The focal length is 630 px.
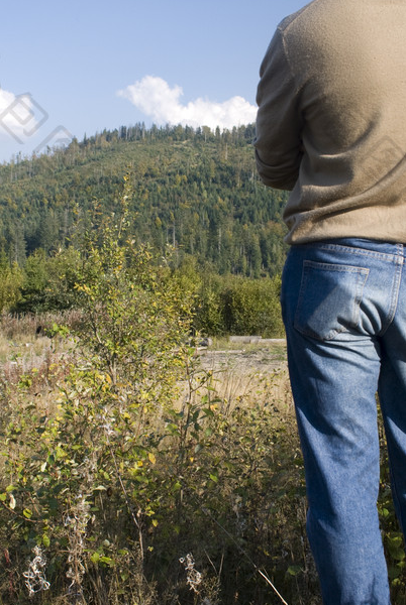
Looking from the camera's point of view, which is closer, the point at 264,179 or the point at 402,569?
the point at 264,179

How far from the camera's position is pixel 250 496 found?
3.10 metres

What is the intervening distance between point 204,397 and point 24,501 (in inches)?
41.3

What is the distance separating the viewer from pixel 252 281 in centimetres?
3735

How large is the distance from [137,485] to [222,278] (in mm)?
40386

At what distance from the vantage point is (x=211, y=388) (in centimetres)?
346

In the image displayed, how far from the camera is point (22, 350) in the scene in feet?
18.0

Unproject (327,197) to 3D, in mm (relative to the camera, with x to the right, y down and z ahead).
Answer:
(305, -259, 1543)

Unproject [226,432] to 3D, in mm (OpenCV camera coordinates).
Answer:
(131, 718, 3503)

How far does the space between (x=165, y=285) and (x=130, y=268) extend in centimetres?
52

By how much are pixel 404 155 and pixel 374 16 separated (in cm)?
33

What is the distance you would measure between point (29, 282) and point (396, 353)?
35.3 meters

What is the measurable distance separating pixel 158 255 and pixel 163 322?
1853 mm

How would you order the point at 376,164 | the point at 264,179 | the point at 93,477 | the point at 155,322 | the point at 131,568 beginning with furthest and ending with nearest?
the point at 155,322 → the point at 131,568 → the point at 93,477 → the point at 264,179 → the point at 376,164

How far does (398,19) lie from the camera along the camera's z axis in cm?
149

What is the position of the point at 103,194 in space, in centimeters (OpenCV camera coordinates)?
(-144, -157, 906)

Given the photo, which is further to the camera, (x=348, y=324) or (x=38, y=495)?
(x=38, y=495)

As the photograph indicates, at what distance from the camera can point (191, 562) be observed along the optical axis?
1908 millimetres

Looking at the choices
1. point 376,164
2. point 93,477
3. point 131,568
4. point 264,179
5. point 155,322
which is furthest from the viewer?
point 155,322

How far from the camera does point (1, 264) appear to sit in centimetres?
5328

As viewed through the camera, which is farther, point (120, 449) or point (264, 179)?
point (120, 449)

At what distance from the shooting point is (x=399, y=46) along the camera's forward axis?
4.85 feet

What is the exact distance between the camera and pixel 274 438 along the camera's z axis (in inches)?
141
